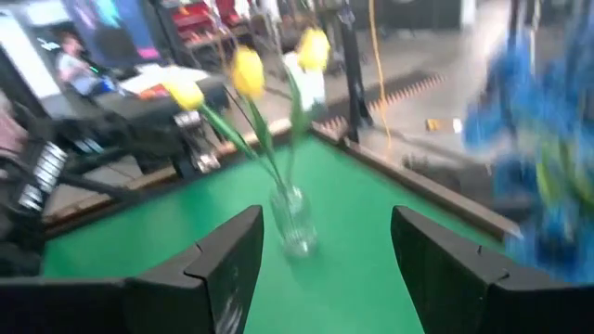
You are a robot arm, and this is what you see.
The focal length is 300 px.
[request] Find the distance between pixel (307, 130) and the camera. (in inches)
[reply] 37 in.
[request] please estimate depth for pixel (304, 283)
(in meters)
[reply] 0.45 m.
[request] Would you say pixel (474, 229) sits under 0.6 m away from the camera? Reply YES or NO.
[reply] YES.
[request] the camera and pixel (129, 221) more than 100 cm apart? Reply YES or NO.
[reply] NO.
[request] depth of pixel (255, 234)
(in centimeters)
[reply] 9 cm.
